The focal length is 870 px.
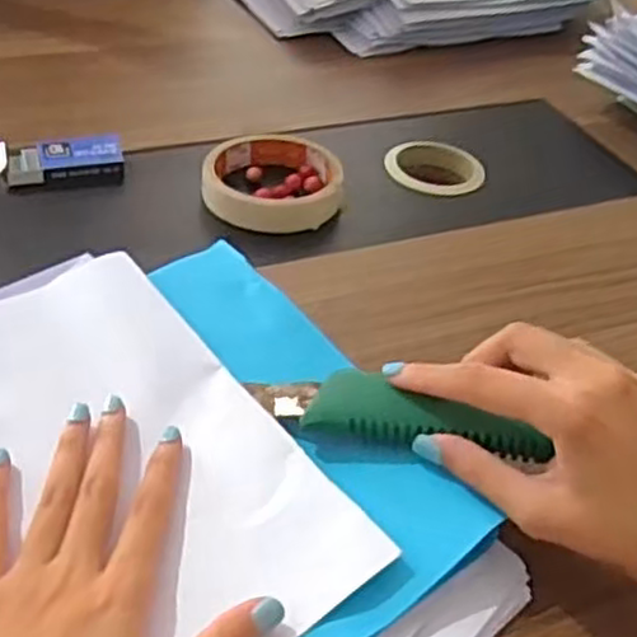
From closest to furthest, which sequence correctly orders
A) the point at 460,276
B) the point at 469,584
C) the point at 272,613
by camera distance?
the point at 272,613, the point at 469,584, the point at 460,276

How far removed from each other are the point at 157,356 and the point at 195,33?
455 mm

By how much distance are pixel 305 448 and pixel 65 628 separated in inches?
4.76

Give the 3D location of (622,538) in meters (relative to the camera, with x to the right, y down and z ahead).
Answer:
(0.109, 0.079, 0.316)

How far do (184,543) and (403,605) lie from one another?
87mm

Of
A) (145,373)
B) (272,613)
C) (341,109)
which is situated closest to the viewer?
(272,613)

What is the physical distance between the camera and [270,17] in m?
0.763

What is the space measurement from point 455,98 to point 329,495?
44.8cm

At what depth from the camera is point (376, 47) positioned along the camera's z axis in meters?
0.737

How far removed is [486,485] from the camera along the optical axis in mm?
346

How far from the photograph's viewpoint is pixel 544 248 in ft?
1.848

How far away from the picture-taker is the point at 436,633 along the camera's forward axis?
0.329 m

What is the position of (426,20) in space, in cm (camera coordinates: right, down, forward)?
(9.2, -25.3, 73.2)

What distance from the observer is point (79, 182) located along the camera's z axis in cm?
55.6

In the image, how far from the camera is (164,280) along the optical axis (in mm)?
431

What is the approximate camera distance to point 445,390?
351 millimetres

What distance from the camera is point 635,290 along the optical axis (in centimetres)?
53.6

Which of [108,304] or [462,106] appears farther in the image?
[462,106]

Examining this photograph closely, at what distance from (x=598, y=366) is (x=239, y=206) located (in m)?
0.263

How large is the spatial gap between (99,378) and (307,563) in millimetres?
127

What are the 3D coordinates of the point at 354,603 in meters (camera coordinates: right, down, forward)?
(0.013, 0.105, 0.325)

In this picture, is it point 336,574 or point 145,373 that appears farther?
point 145,373

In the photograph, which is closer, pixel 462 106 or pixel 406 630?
pixel 406 630
